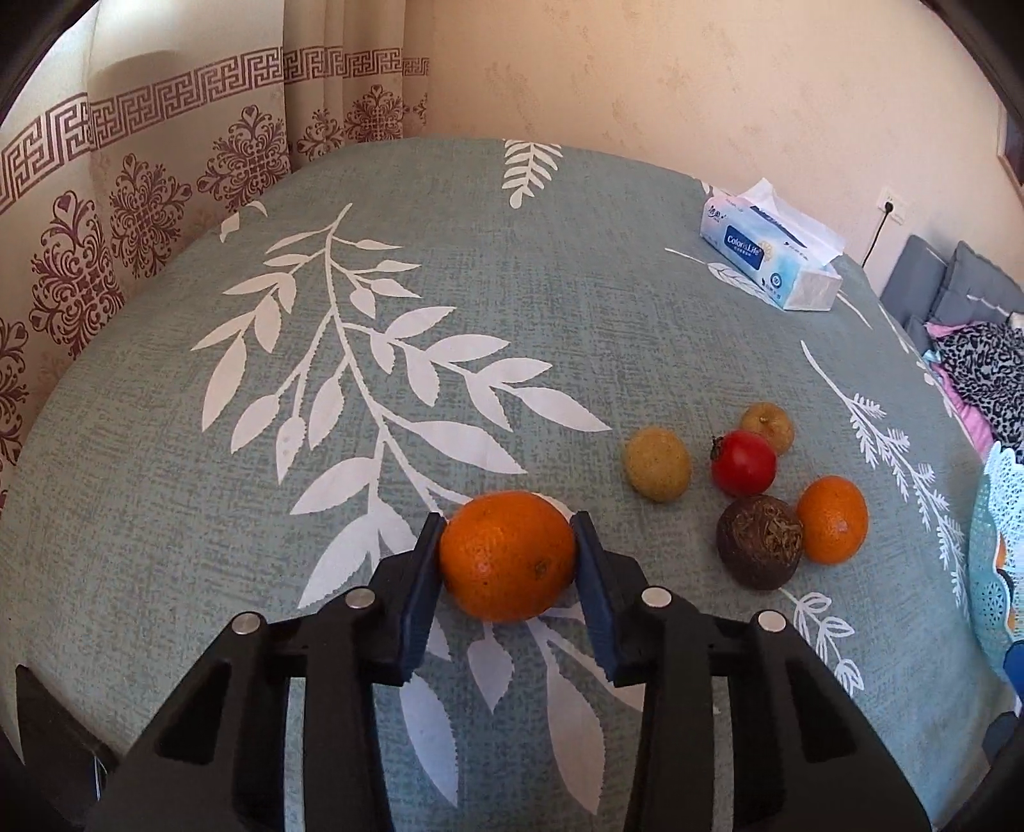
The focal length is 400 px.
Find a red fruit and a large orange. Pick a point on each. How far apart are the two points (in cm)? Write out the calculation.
Red fruit: at (744, 463), depth ≈ 13.5 cm
Large orange: at (506, 555), depth ≈ 9.4 cm
Offset in the image plane ≈ 9.5 cm
Depth offset = 13.5 − 9.4 = 4.1 cm
Straight-line distance = √(offset in the image plane² + depth offset²) = √(9.5² + 4.1²) = 10.3 cm
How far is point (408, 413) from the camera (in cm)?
15.7
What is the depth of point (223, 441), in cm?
13.3
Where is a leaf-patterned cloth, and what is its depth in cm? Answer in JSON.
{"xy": [576, 308], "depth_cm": 21.2}
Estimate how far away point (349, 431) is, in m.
0.148
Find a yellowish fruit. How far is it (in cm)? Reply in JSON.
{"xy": [658, 464], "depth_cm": 13.3}
